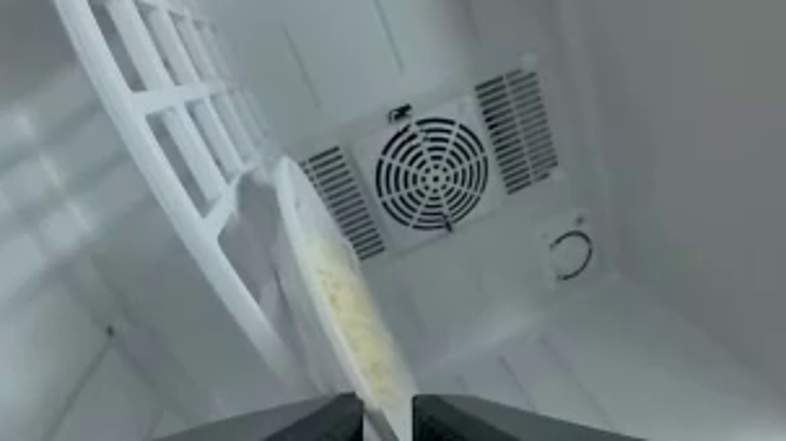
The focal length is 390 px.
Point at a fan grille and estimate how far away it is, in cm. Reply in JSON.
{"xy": [429, 167], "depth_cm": 26.1}
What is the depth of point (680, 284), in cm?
23.9
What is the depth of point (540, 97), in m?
0.27
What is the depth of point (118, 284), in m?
0.25
